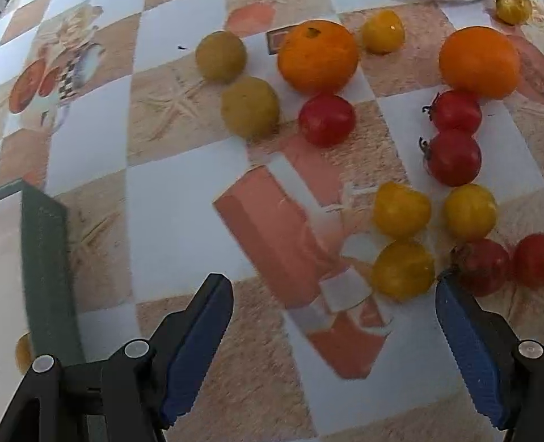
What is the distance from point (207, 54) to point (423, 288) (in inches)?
5.42

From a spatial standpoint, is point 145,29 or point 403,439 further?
point 145,29

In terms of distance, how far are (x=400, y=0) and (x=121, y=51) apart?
0.592ft

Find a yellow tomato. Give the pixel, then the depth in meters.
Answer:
[403,270], 0.111 meters

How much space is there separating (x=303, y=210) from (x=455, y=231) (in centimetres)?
6.0

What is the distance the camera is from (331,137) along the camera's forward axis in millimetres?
137

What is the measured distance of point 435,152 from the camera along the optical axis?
12.1 centimetres

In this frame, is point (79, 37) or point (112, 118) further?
point (79, 37)

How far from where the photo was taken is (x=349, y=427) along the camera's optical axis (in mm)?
112

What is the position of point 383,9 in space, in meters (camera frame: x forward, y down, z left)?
(0.168, -0.122, -0.061)

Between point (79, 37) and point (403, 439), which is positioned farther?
point (79, 37)

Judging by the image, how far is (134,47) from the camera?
19.5cm

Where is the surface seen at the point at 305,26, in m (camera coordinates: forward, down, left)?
(0.135, -0.084, -0.012)

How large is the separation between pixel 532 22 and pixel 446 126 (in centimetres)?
12.5

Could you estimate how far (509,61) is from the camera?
11.2 centimetres

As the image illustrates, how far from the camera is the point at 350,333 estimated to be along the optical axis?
4.82 inches

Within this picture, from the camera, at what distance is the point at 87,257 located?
0.506 ft

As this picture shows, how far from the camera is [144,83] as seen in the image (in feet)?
0.59
